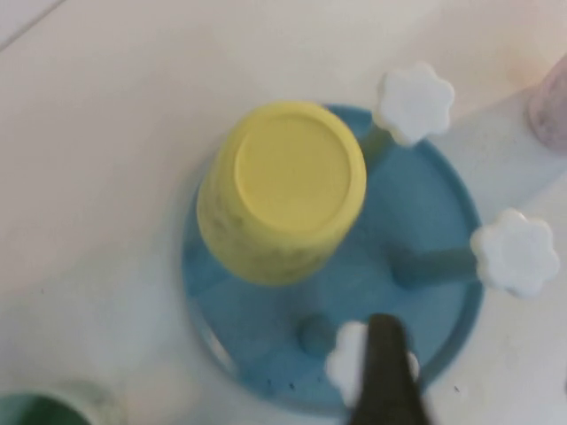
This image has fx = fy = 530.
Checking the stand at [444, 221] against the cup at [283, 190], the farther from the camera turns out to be the stand.
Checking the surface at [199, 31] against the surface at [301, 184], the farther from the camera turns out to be the surface at [199, 31].
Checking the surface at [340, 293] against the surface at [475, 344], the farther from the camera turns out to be the surface at [340, 293].
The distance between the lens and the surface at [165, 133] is 0.367 m.
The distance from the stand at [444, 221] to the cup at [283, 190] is 0.190 m.
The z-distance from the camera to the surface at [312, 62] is 0.382 m.
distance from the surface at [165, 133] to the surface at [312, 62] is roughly 0.115 m
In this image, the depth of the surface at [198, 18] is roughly 0.384 m.
